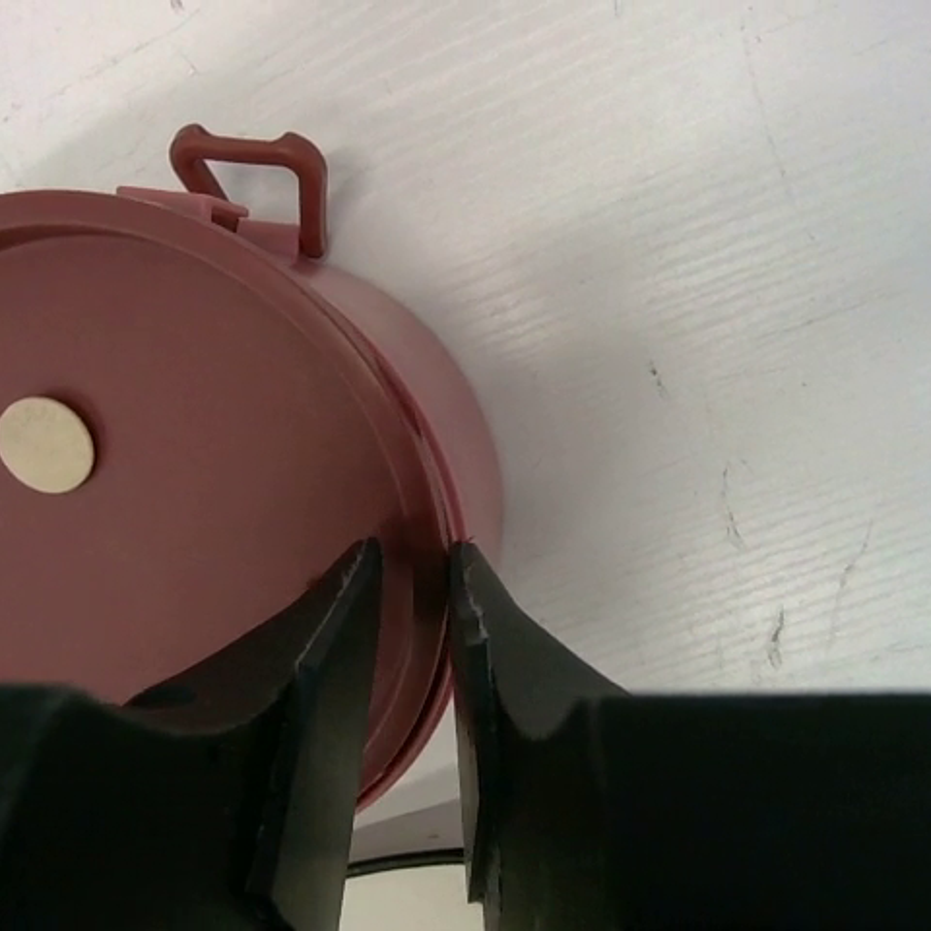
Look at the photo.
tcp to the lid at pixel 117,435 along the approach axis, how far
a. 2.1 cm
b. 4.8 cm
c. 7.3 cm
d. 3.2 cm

a.

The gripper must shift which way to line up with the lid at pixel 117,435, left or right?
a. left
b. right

a.

